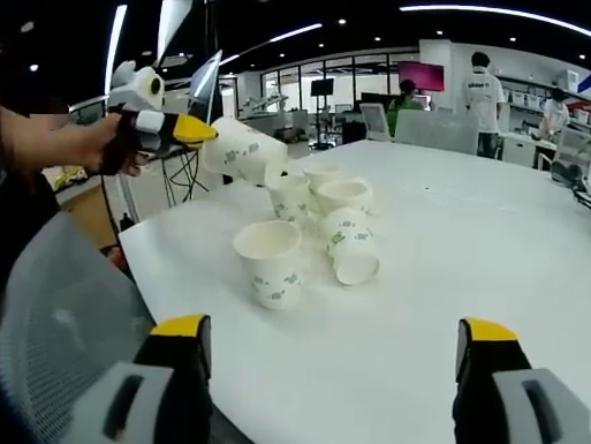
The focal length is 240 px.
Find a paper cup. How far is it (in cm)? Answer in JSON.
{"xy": [242, 152], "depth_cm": 23.9}
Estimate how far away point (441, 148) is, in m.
1.077
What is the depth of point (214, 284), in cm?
28.8
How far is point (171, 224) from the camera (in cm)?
45.1
